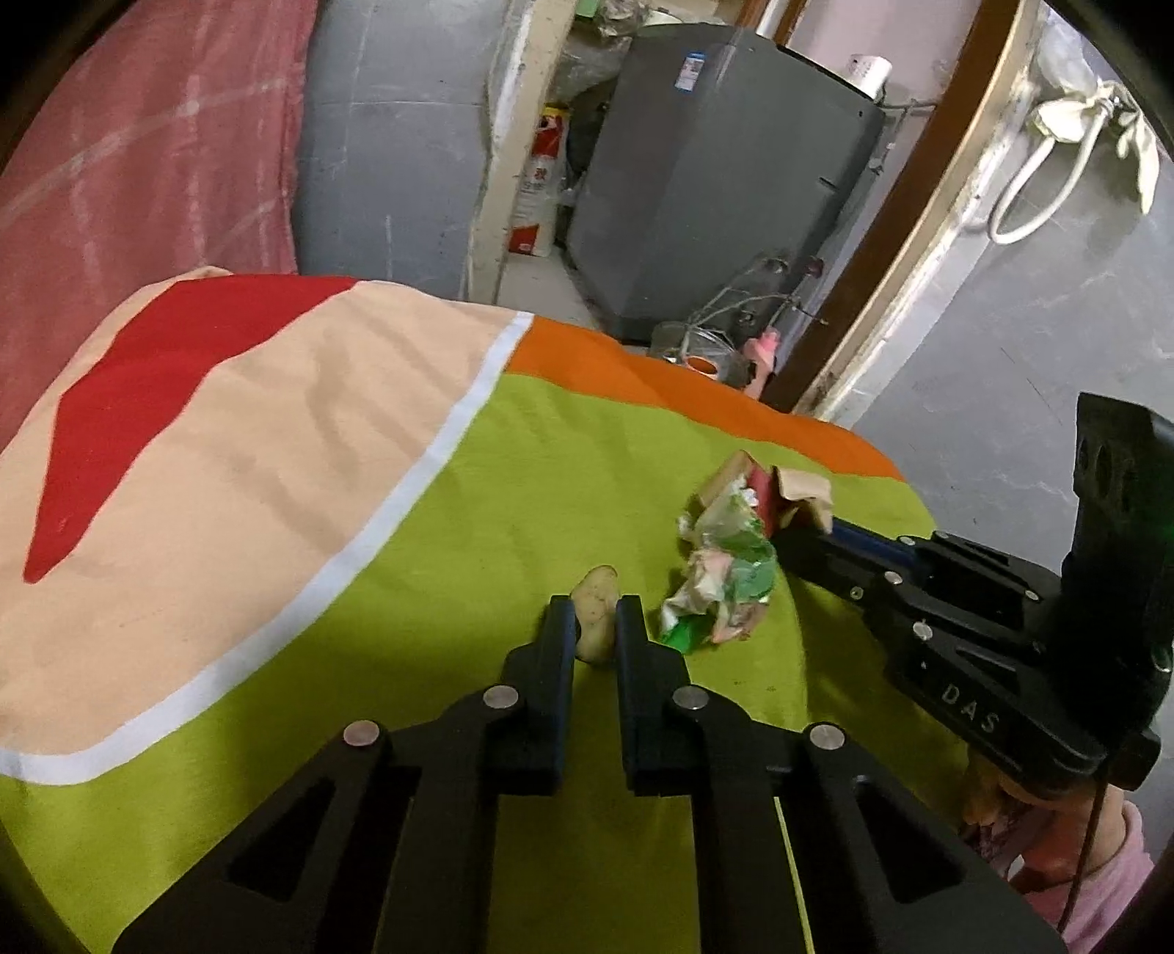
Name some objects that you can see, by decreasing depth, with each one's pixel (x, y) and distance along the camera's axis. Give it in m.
1. pink plastic object: [761, 351], 0.944 m
2. gray washing machine: [720, 150], 0.687 m

